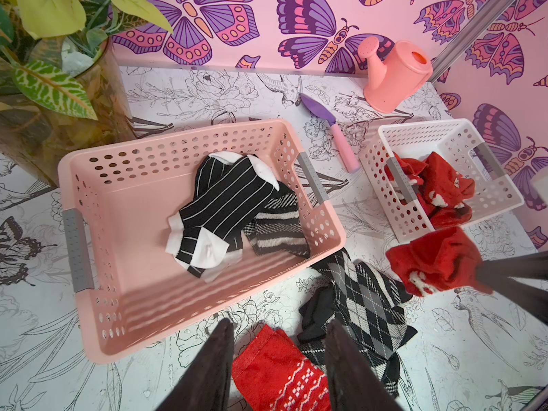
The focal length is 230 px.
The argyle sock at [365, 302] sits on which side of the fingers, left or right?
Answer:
right
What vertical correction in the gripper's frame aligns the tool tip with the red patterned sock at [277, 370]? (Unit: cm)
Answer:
20.2 cm down
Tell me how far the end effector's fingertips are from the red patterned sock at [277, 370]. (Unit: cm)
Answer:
22.4 cm
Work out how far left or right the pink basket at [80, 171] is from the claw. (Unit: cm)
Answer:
23.2 cm to the left
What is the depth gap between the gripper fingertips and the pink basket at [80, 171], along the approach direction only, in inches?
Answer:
7.5 in
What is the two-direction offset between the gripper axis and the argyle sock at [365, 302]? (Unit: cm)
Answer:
12.7 cm to the right, 19.4 cm down
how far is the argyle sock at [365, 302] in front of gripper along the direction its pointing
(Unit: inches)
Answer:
7.1 in
